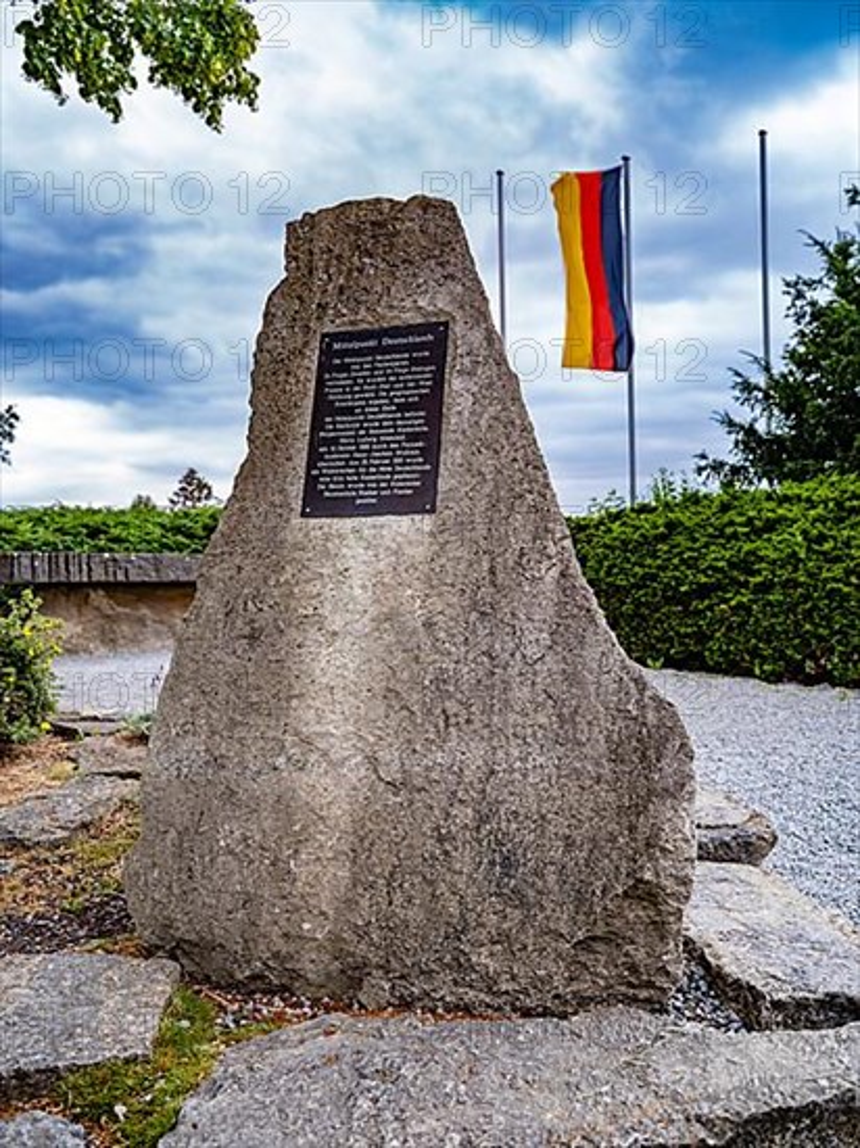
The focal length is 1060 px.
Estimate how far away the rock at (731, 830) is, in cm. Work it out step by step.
Edges: (695, 830), (775, 830)
Real size ≈ 26.0 cm
Size in the image = 775 - 695 = 80 px
Distance from the camera = focal length · real size / size in the image = 1060 · 26.0 / 80 = 344.5 cm
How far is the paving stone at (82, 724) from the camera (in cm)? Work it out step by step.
Edges: (50, 726), (122, 726)
Real size ≈ 38.5 cm
Size in the image = 122 - 50 = 72 px
Distance from the camera = focal length · real size / size in the image = 1060 · 38.5 / 72 = 566.8 cm
